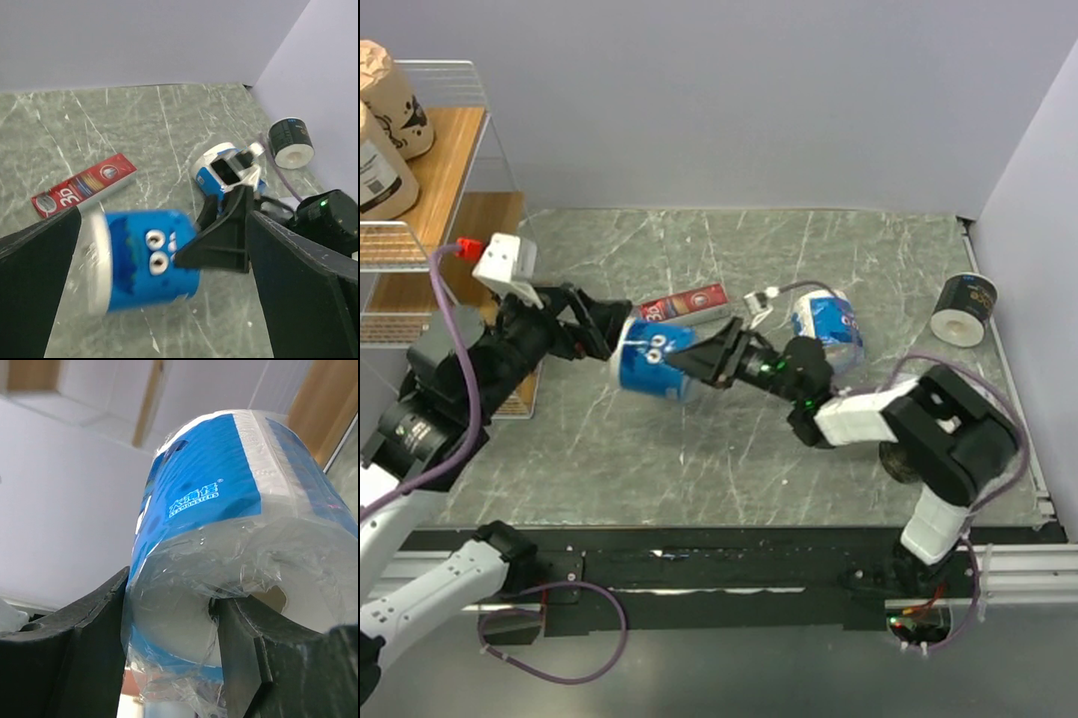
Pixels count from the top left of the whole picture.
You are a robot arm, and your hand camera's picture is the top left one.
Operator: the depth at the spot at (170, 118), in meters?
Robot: 0.767m
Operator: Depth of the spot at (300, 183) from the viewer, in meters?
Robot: 0.793m
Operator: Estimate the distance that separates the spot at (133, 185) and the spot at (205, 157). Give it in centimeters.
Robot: 15.9cm
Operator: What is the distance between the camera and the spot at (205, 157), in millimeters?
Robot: 596mm
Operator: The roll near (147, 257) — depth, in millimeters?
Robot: 297mm
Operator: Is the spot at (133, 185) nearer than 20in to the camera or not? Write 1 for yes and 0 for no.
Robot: 0
